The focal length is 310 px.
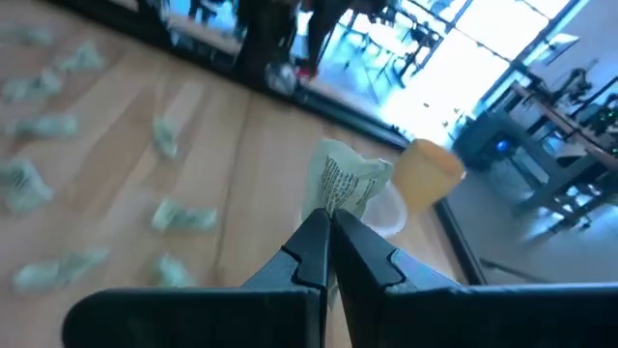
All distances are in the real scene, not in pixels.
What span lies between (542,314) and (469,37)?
4673mm

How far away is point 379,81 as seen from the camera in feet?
12.59

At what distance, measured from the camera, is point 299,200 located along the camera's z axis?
40.0 centimetres

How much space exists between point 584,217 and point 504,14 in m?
2.45

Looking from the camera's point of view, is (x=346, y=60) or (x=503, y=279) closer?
(x=503, y=279)

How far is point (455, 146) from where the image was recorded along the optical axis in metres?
3.40

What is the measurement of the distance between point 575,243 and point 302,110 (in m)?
3.75

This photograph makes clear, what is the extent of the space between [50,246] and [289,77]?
42.6 cm

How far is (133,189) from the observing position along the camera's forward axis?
299 mm

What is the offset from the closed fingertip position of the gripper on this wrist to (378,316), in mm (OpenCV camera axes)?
(4, 12, -43)

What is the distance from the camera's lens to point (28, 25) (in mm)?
398

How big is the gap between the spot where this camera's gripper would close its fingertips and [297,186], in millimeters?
311

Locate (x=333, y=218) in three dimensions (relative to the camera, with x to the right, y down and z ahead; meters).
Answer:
(0.009, 0.015, 0.103)

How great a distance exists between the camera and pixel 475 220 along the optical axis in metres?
2.48

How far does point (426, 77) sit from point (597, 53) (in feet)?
5.66

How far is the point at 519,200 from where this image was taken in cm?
305.1

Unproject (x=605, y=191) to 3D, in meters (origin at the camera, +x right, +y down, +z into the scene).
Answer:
(2.723, 0.181, 2.837)

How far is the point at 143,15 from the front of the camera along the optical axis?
0.48 meters

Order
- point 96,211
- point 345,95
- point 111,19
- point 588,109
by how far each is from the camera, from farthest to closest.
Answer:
point 588,109 > point 345,95 > point 111,19 > point 96,211

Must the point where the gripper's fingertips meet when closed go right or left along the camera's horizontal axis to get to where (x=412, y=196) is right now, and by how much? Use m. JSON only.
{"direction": "right", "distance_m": 0.140}

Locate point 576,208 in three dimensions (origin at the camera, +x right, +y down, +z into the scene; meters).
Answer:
(2.604, 0.349, 3.001)

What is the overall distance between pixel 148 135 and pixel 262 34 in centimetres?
23.9

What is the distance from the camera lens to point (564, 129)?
2.87 metres

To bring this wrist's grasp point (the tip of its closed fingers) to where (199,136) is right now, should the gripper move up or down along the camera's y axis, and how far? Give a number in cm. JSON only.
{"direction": "up", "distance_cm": 6.3}

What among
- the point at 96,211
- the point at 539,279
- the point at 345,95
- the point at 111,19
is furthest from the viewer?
the point at 539,279

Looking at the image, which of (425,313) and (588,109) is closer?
(425,313)

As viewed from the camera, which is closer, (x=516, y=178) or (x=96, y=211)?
(x=96, y=211)
